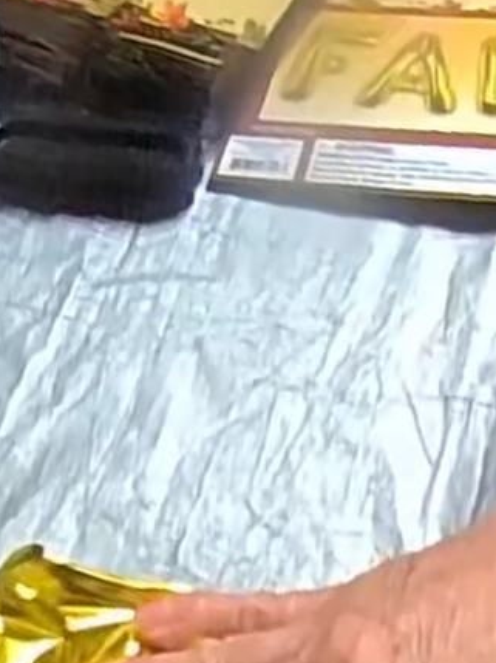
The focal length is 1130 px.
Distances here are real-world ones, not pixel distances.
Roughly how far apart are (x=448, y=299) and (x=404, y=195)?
48mm

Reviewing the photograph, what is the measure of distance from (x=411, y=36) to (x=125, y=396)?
0.206 m

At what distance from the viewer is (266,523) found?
1.231ft

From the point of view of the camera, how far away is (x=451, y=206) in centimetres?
43.8

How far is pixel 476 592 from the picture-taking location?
29.2 cm

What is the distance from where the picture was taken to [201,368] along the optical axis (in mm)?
414

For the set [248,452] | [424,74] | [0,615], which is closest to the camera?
[0,615]

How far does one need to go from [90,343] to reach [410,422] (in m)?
0.121

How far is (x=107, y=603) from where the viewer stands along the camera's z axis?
35.9 cm

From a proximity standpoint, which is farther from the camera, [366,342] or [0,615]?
[366,342]

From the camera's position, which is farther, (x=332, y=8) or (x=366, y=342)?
(x=332, y=8)

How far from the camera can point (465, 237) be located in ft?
1.432

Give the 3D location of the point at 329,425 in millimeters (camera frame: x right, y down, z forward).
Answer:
(28, 32, 395)

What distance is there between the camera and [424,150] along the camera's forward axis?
450 mm

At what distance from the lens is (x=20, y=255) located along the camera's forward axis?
17.67 inches

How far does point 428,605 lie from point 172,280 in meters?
0.185

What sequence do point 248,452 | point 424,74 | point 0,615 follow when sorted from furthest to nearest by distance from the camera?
point 424,74 > point 248,452 > point 0,615

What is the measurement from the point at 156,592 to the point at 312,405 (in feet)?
0.276

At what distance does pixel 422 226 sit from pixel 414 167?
0.078 feet

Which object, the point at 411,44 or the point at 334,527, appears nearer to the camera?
the point at 334,527

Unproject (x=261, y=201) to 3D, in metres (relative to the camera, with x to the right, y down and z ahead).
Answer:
(0.006, -0.053, 0.458)

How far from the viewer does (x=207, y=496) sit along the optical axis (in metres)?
0.383

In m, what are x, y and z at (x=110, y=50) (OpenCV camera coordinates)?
(-0.058, -0.118, 0.473)
